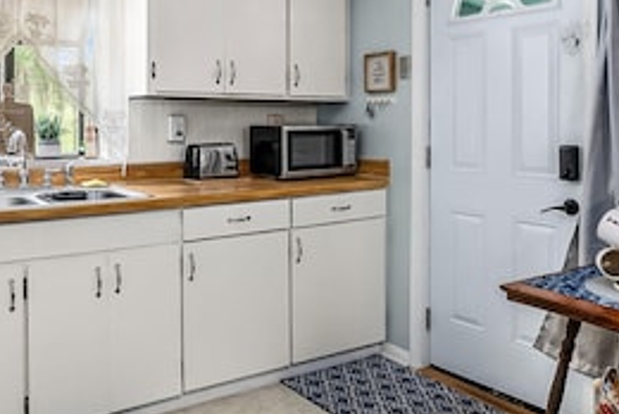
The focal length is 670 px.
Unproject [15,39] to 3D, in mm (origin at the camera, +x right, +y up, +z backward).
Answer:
(-1359, 778, -2952)

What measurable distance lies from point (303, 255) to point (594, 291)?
1.49 meters

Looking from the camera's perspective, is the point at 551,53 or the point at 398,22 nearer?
the point at 551,53

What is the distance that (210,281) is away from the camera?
120 inches

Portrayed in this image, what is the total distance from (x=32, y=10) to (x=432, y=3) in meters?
1.97

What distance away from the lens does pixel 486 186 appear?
126 inches

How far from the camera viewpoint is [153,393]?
295cm

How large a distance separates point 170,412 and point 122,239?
0.81 m

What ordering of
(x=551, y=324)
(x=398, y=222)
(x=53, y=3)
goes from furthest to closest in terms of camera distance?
(x=398, y=222), (x=53, y=3), (x=551, y=324)

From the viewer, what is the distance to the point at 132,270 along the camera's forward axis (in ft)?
9.24

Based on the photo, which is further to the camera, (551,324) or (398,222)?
(398,222)

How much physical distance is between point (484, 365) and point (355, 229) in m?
0.89

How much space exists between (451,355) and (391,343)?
14.5 inches

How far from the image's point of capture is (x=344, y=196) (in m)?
3.49

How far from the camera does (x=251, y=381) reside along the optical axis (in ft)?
10.7

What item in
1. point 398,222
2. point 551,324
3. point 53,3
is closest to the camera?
point 551,324

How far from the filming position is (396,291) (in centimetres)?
368

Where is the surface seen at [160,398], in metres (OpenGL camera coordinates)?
(-0.65, -0.81, -2.97)

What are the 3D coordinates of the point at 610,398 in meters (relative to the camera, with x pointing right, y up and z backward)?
(0.95, -0.59, -2.27)

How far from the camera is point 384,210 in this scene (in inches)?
144

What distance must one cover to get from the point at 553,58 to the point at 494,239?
87 cm

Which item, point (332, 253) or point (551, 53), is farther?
point (332, 253)

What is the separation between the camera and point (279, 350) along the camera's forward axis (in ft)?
10.9
